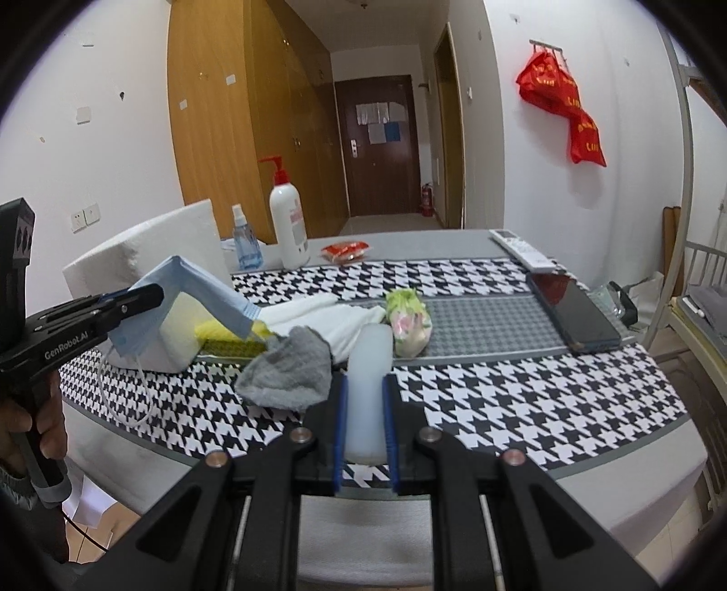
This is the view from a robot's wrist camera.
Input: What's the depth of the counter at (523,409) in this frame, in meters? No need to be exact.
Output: ~0.2 m
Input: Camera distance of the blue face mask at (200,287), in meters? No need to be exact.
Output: ~0.2 m
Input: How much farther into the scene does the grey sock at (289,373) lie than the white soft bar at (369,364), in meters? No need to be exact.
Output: ~0.1 m
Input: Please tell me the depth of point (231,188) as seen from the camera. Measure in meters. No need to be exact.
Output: ~1.4 m
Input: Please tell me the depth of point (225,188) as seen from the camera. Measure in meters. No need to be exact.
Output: ~1.4 m
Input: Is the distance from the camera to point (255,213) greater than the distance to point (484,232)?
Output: yes
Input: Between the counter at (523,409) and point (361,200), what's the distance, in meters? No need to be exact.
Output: ~4.0 m
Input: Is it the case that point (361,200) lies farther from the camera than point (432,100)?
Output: yes
